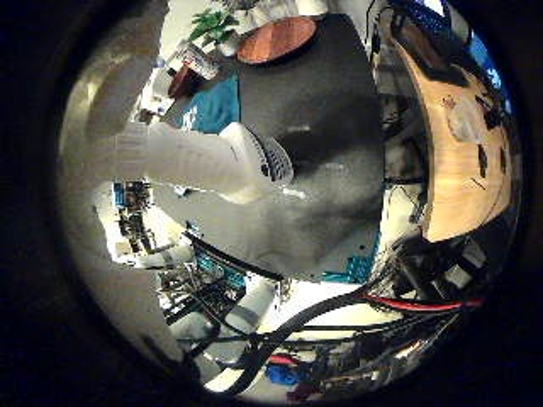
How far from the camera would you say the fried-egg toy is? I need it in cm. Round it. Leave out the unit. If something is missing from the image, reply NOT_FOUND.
NOT_FOUND
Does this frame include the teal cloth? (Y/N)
Y
